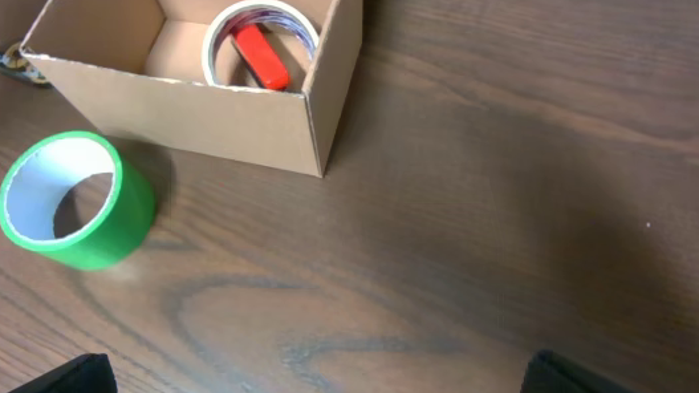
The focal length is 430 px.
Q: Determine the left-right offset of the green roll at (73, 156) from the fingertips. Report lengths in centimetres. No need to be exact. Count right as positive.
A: -18
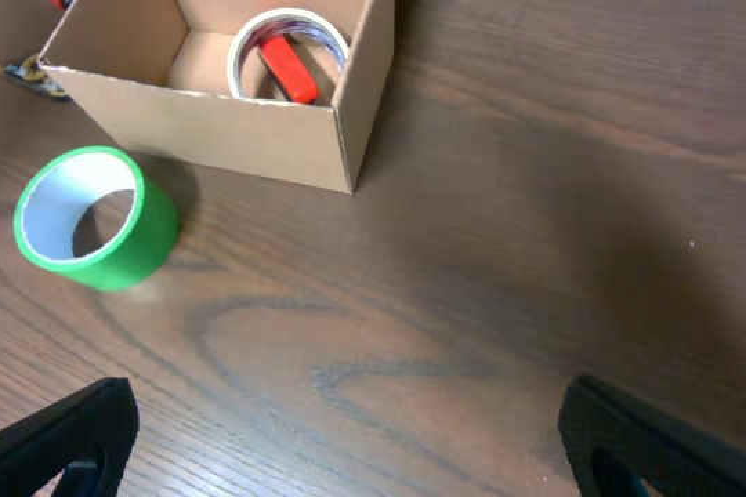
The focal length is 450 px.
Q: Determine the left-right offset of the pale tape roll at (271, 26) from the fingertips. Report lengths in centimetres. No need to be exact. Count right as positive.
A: -6
